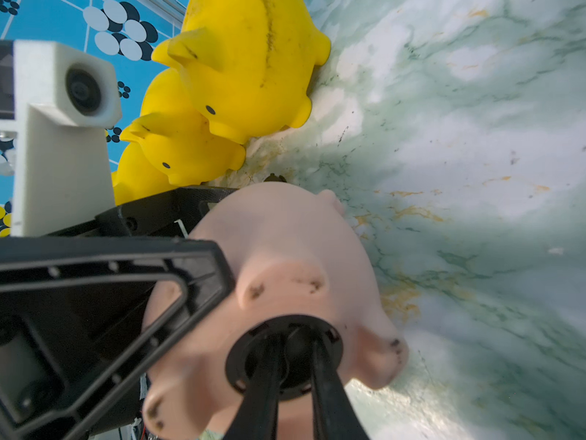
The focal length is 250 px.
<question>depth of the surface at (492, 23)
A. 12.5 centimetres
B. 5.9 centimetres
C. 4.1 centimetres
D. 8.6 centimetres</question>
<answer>A</answer>
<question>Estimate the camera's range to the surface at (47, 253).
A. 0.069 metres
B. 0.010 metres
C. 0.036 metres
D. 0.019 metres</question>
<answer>A</answer>
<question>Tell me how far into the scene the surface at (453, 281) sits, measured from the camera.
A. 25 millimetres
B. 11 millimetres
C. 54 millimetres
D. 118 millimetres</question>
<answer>D</answer>
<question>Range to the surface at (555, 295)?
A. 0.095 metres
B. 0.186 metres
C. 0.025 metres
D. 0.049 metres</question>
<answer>A</answer>
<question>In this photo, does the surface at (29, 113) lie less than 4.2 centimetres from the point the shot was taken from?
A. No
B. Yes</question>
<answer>A</answer>
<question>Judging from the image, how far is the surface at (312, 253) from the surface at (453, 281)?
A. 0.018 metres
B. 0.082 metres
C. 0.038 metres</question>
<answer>B</answer>
